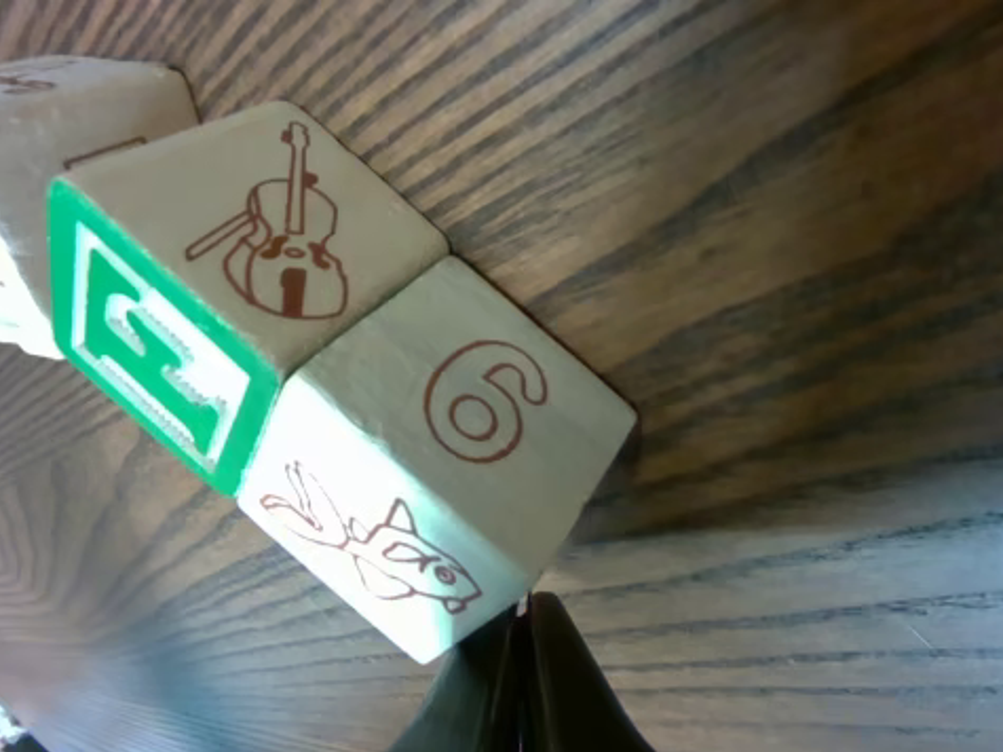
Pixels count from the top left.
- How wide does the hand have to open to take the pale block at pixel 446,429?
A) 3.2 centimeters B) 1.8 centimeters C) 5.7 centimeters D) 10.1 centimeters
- A) 3.2 centimeters
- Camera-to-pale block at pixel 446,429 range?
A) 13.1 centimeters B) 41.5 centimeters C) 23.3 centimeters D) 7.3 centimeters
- D) 7.3 centimeters
